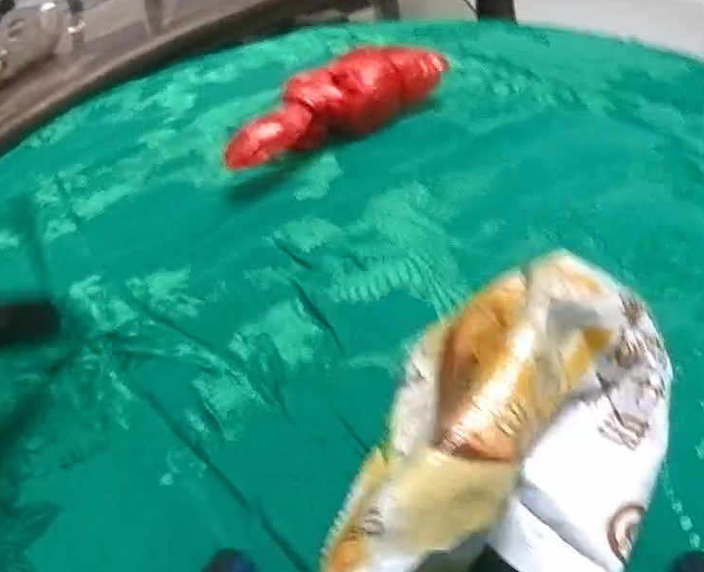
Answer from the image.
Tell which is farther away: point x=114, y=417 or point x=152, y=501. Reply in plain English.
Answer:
Point x=114, y=417, by depth.
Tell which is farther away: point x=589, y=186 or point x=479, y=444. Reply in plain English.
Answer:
Point x=589, y=186, by depth.
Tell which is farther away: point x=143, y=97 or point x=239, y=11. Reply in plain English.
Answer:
Point x=239, y=11, by depth.
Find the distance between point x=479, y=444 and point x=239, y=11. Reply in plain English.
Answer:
I'd say 574 millimeters.
